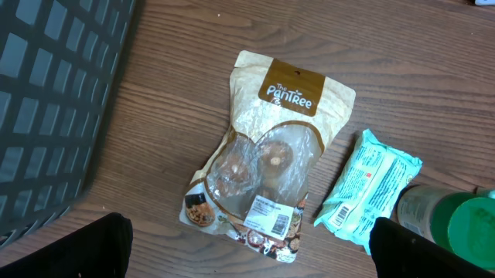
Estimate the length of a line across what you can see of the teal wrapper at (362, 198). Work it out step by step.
Real span ~ 12.0 cm
Edge pixels: (340, 238), (392, 148)
Apparent span = sqrt((392 - 340)**2 + (238 - 148)**2) = 104 px
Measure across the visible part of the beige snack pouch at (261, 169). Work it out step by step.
Real span ~ 21.7 cm
Edge pixels: (235, 239), (300, 68)
Apparent span = sqrt((300 - 235)**2 + (239 - 68)**2) = 183 px
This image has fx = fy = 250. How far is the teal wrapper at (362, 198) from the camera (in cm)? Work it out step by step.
Distance = focal length * real span / apparent span = 250 * 12.0 / 104 = 28.8 cm
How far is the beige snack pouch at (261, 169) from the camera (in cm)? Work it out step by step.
Distance = focal length * real span / apparent span = 250 * 21.7 / 183 = 29.6 cm
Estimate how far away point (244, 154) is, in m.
0.282
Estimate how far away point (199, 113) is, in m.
0.319
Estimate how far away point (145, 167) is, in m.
0.317
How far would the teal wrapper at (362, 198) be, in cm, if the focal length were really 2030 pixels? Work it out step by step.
Distance = focal length * real span / apparent span = 2030 * 12.0 / 104 = 234.2 cm
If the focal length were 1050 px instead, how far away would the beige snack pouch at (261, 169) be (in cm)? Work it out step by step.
Distance = focal length * real span / apparent span = 1050 * 21.7 / 183 = 124.5 cm
